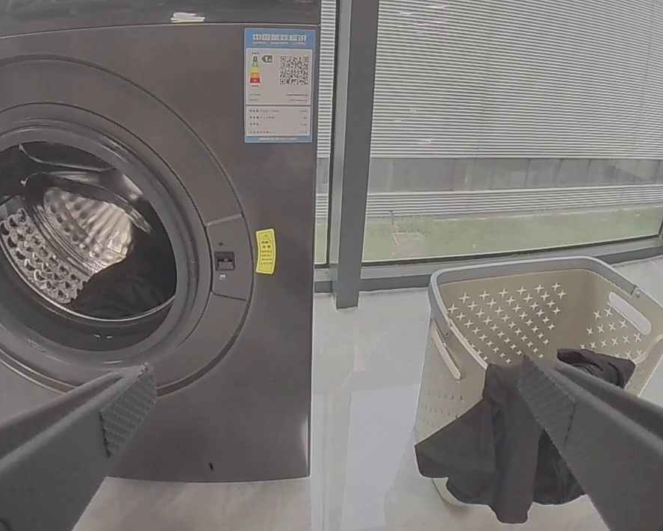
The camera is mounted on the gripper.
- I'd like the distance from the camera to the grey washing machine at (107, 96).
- Around 31.8cm.
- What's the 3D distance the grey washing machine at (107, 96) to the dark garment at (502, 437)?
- Around 56.7cm.
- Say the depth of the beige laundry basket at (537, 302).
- Around 71.5cm.
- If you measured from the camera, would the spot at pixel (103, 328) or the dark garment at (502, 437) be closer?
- The dark garment at (502, 437).
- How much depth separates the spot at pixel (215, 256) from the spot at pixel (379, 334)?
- Around 60.9cm.
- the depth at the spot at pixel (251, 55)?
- Around 31.3cm.
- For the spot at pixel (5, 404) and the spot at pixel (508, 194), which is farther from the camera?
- The spot at pixel (508, 194).
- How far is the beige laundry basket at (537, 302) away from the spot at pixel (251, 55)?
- Around 67.8cm.
